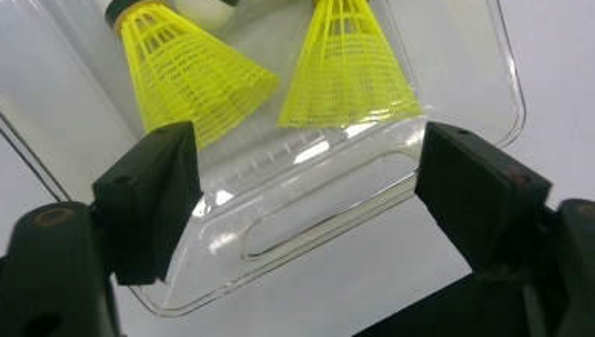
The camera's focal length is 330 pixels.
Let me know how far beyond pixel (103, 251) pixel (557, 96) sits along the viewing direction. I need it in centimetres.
13.5 cm.

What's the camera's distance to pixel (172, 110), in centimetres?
12.8 cm.

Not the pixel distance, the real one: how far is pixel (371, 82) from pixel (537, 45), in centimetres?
13.2 cm.

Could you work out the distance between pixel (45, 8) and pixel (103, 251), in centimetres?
13.9 cm.

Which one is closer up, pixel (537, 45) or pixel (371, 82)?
Pixel (371, 82).

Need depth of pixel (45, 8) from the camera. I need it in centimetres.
14.9 cm.

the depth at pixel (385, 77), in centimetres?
13.7 cm.

